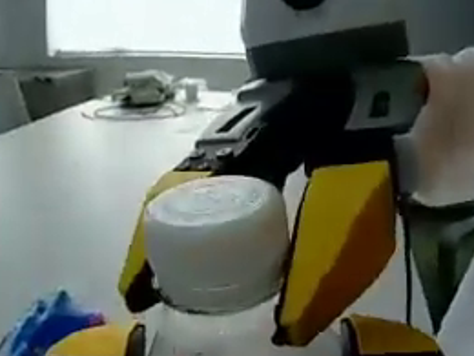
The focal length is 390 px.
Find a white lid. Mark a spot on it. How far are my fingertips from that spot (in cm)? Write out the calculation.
Where the fingertips would meet: at (234, 300), depth: about 12.4 cm
White lid: at (217, 230), depth: about 8.1 cm
Forward = object depth - fingertip depth = 8.1 - 12.4 = -4.3 cm
Right of the fingertips: about -0.3 cm
Down from the fingertips: about -3.4 cm
Distance = sqrt(forward^2 + right^2 + down^2) = sqrt((-4.3)^2 + (-0.3)^2 + (-3.4)^2) = 5.5 cm
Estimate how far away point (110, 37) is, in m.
2.42
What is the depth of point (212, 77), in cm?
230.2
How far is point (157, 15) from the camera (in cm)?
231.5
